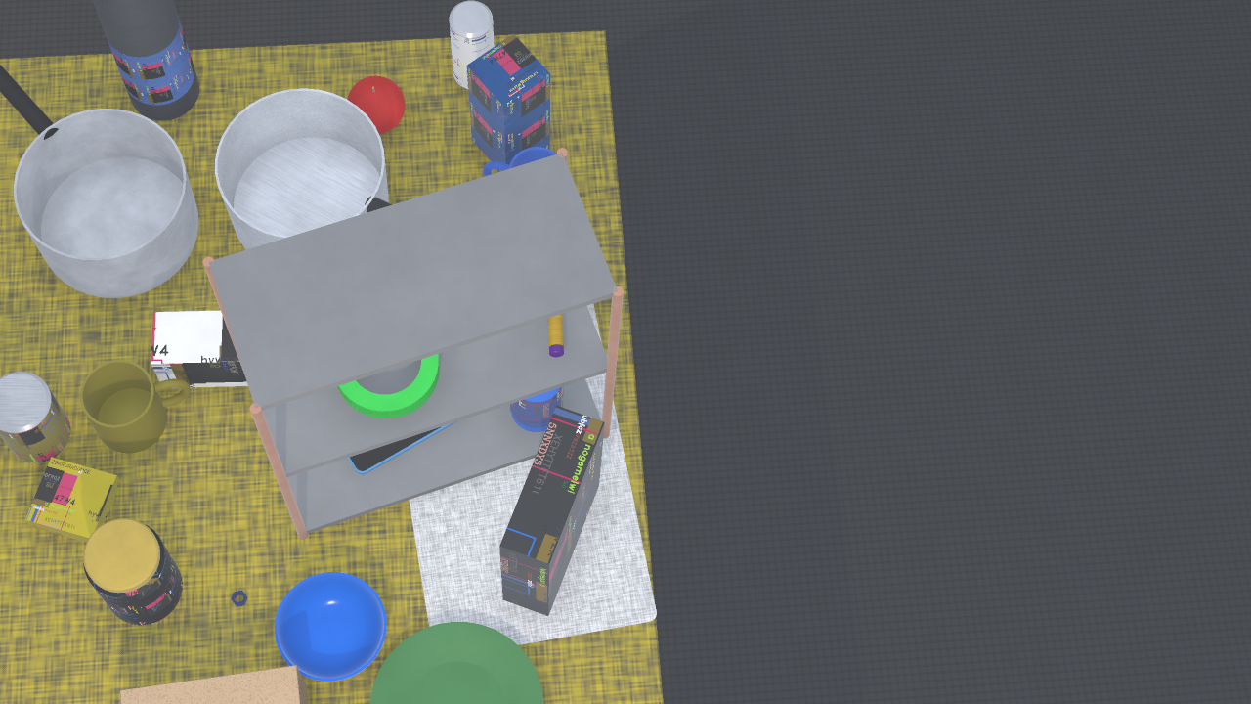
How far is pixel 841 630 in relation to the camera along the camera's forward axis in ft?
10.18

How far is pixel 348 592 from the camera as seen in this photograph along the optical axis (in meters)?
2.25

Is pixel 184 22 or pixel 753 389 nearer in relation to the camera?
pixel 753 389

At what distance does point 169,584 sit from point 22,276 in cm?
46.6

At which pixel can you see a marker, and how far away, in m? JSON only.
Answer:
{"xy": [556, 335], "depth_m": 2.149}

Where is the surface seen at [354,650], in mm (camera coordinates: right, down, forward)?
(-307, 337, 2237)

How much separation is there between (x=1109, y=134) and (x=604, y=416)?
1534mm

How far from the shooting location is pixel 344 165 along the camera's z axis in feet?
8.10

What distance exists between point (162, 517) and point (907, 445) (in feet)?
4.48

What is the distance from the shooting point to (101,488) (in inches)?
89.56

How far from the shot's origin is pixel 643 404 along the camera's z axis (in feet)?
10.61

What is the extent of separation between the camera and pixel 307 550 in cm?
228.4

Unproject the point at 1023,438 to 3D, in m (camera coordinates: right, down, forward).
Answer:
(0.652, 0.141, 3.238)

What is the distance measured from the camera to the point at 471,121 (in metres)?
2.44

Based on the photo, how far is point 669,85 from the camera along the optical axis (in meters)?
3.46

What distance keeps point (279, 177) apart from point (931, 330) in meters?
1.28

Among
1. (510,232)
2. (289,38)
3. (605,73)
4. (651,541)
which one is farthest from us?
(289,38)

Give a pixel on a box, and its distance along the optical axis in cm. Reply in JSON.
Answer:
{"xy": [551, 510], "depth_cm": 208.8}
